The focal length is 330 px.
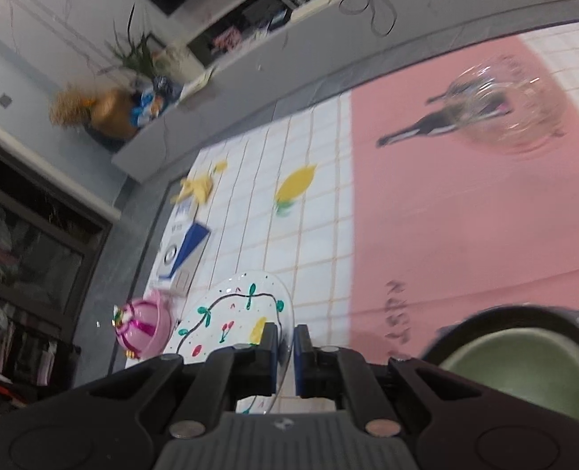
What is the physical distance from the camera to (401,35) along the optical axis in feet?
3.82

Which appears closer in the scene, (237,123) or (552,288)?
(552,288)

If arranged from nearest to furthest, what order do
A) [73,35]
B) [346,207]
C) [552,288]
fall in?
[552,288] < [346,207] < [73,35]

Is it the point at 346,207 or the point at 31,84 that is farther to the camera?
the point at 31,84

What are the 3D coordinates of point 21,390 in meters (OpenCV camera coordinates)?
(-0.916, 0.512, 0.764)

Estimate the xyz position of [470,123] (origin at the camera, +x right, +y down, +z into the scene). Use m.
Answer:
(0.203, -0.128, 0.322)

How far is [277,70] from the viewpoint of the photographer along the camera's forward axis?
4.631 ft

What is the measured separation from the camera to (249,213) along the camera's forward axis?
0.48 m

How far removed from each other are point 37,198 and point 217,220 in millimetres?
2222

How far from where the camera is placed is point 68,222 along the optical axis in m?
2.24

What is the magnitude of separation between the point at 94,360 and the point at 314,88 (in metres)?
1.73

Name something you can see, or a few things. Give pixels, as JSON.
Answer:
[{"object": "dark-rimmed bowl", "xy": [528, 373]}, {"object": "clear glass plate", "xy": [510, 108]}]

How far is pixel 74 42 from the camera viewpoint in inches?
58.20

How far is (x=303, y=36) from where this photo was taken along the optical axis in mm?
1244

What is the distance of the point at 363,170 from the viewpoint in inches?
15.21

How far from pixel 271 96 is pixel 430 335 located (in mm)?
1511

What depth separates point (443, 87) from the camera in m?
0.38

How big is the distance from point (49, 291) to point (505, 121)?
2.63 m
